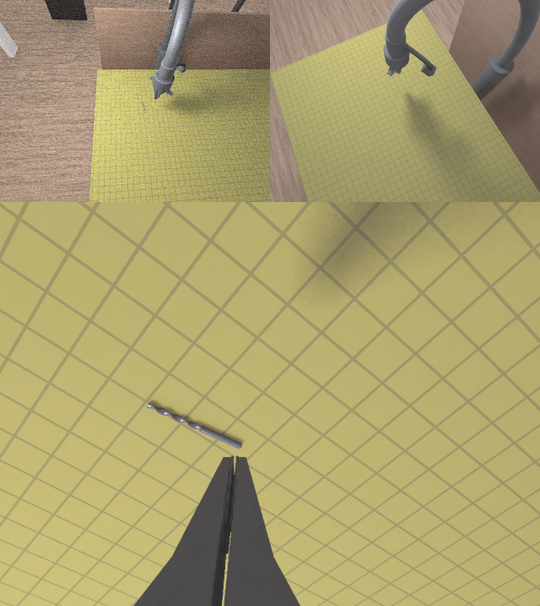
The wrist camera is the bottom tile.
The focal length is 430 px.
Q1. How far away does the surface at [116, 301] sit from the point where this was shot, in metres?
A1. Around 0.205 m.

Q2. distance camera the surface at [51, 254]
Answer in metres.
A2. It's 0.193 m away.

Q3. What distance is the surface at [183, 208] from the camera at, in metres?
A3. About 0.183 m from the camera.

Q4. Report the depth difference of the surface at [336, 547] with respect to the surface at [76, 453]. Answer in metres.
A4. Just about 0.048 m.

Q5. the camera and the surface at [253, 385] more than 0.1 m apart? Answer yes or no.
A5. yes

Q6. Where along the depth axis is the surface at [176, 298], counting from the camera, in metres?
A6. That's 0.205 m.

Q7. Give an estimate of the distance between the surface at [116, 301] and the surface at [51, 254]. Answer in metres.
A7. My estimate is 0.033 m.

